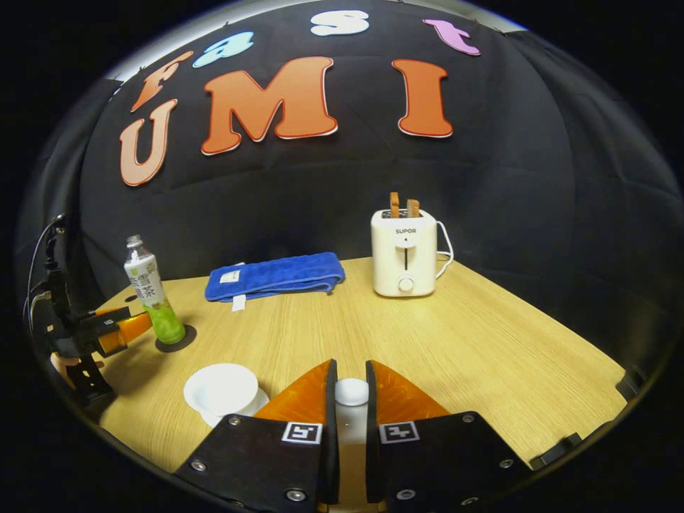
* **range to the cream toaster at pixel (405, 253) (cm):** 41.5
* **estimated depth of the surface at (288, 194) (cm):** 61.5
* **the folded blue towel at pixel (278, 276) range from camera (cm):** 57.1
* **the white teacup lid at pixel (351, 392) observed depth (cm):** 10.8
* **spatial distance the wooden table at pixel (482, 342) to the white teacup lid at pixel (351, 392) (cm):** 25.7
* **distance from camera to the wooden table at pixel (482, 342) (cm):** 26.5
